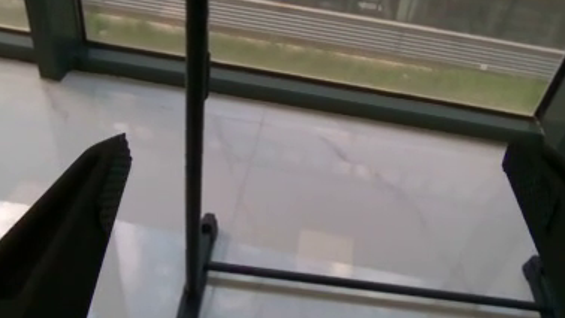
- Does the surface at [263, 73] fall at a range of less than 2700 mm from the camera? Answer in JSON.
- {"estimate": true}
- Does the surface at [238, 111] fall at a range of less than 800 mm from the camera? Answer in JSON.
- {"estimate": false}
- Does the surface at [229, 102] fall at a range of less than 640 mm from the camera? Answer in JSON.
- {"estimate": false}
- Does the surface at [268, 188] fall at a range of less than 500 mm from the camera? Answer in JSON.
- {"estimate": false}
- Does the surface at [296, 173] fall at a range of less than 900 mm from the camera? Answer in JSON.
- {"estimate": false}
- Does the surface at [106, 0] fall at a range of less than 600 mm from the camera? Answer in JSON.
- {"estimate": false}
